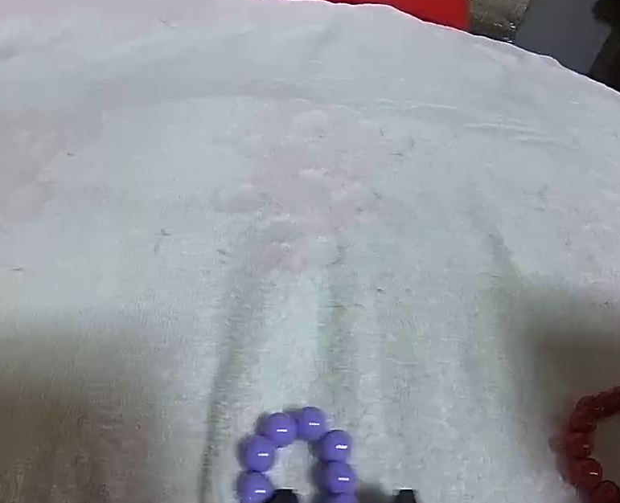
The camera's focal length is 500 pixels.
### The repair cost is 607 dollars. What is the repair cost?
The repair cost is 607 dollars.

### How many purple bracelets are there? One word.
One

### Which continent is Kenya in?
Kenya is in Africa.

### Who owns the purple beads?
I can't tell who owns them from the photo.

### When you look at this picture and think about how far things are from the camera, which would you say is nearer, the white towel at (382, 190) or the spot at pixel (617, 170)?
The white towel at (382, 190)

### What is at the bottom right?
It is a string of dark red beads, partly out of view.

